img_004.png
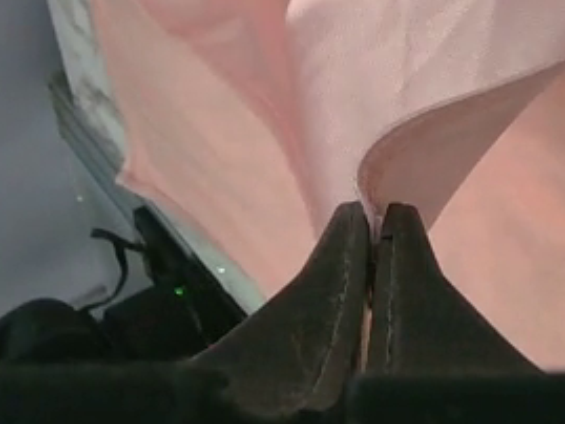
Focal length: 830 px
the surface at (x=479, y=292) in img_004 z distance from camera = 0.303 metres
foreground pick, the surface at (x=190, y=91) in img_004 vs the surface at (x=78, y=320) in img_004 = the surface at (x=190, y=91) in img_004
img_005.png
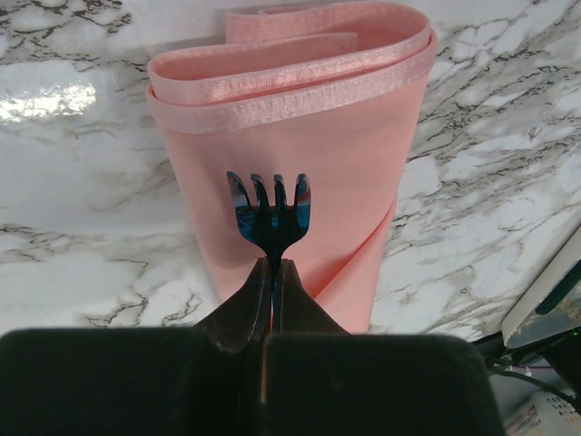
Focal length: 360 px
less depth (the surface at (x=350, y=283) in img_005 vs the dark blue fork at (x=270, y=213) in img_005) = the dark blue fork at (x=270, y=213) in img_005
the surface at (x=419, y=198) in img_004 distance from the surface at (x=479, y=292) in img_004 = 0.153 metres
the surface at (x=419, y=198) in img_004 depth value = 0.161 metres
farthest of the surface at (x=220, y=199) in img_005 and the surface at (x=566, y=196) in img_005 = the surface at (x=566, y=196) in img_005
